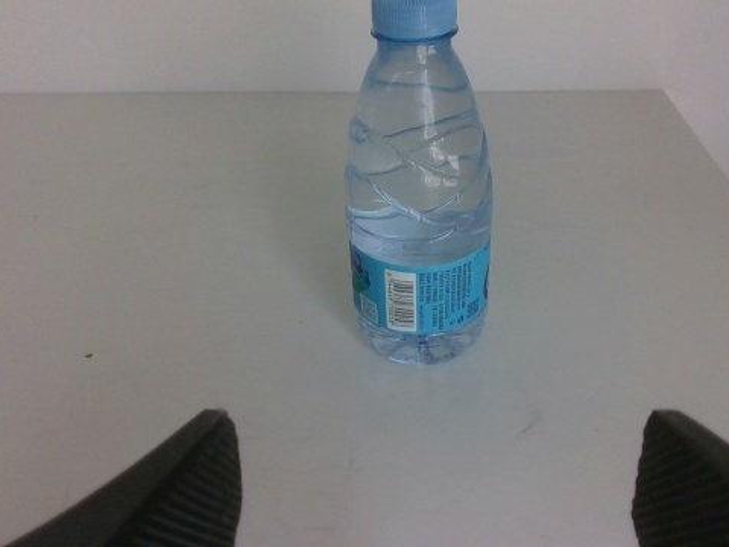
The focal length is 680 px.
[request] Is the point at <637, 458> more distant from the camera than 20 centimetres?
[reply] yes
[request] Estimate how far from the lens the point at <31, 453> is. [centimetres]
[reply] 29.3
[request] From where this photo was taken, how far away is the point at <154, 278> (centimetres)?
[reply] 39.6
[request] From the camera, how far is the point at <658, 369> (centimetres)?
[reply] 31.8
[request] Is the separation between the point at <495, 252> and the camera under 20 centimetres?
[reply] no
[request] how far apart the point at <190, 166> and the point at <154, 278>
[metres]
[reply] 0.145
